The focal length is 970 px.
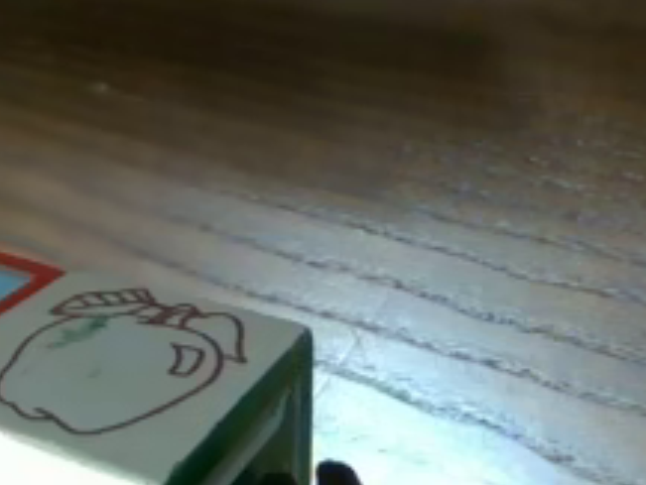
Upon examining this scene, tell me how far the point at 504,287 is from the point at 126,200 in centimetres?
7.5

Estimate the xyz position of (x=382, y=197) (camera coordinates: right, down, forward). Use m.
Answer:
(0.010, -0.008, 0.171)

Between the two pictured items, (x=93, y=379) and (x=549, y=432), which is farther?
(x=549, y=432)

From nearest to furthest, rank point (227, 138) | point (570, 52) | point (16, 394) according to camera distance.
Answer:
point (16, 394), point (570, 52), point (227, 138)

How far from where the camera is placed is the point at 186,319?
10.8 centimetres

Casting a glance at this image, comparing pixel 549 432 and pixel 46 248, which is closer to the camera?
pixel 549 432

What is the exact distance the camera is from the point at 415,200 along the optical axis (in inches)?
6.67

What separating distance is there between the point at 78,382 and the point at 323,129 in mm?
88

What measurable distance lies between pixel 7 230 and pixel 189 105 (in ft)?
0.167

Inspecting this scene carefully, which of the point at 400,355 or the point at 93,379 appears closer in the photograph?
the point at 93,379

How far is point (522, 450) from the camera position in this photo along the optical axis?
0.170 m

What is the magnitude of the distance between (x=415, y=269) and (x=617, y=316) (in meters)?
0.035

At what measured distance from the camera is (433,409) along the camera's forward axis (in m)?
0.175

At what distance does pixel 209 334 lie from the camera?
10.5cm

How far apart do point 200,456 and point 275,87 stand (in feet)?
0.323

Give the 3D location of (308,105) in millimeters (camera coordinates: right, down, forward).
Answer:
(-3, -25, 173)

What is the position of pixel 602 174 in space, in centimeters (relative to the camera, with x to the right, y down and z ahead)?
(4.5, -1.1, 15.8)

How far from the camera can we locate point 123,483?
84mm

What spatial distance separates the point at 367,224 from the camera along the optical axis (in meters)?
0.173

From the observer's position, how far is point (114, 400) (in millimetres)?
93

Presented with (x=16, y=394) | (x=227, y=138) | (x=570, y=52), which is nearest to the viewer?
(x=16, y=394)

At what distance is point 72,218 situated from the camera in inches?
7.64

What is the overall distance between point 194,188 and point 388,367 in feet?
0.162
